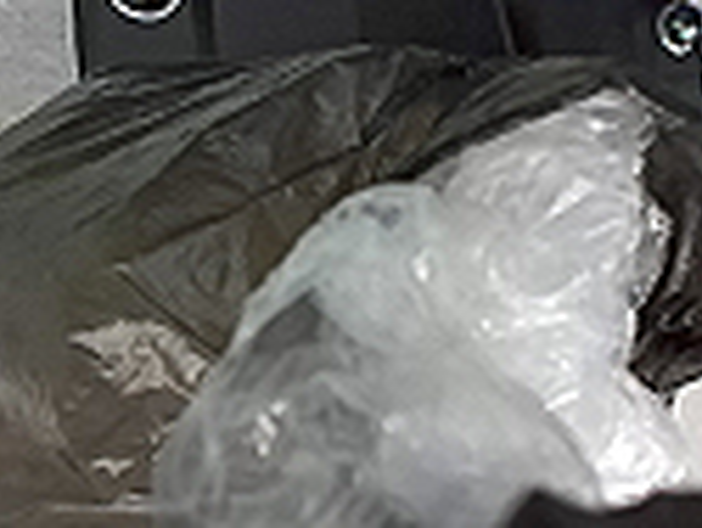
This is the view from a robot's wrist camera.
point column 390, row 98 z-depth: 0.15 m
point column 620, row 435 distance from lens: 0.15 m
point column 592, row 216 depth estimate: 0.13 m
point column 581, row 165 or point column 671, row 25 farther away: Point column 671, row 25
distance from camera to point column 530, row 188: 0.13 m
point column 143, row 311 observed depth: 0.14 m
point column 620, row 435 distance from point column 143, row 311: 0.14 m
